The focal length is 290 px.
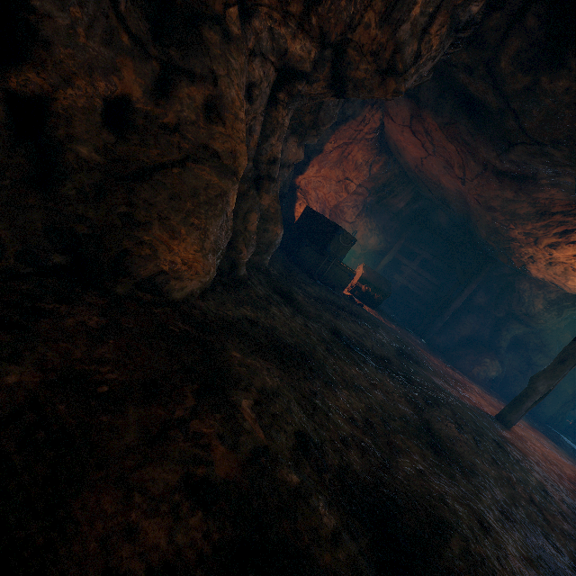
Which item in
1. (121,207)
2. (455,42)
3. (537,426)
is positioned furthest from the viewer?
(537,426)

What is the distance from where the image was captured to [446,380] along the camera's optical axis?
7793mm

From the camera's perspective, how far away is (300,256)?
364 inches

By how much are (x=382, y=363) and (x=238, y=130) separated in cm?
433

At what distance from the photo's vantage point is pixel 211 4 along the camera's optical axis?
2814mm

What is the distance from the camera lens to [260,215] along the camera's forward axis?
16.1 ft

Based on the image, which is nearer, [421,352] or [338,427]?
[338,427]

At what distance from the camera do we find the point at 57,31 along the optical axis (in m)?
1.81

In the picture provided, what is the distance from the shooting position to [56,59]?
6.06 ft

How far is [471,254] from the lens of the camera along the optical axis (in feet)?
40.2

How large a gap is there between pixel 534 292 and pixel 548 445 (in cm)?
595

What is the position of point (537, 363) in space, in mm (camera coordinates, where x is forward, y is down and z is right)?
(13344, 3482, 11572)

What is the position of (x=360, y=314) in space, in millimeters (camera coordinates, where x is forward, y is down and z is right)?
(7711, 711, 1940)

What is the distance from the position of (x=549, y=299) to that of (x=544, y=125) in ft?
33.1

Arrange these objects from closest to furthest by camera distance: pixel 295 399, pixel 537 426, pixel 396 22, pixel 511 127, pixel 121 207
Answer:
1. pixel 121 207
2. pixel 295 399
3. pixel 396 22
4. pixel 511 127
5. pixel 537 426

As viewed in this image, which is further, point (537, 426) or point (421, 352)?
point (537, 426)

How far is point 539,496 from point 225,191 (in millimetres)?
5508

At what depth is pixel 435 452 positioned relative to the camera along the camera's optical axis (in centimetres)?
318

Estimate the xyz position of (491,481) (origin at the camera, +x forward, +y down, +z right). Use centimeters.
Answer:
(328, 221, 232)

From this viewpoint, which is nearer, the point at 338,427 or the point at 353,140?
the point at 338,427

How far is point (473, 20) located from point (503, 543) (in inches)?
221

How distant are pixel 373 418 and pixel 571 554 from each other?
2445mm

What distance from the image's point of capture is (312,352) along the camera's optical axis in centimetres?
349
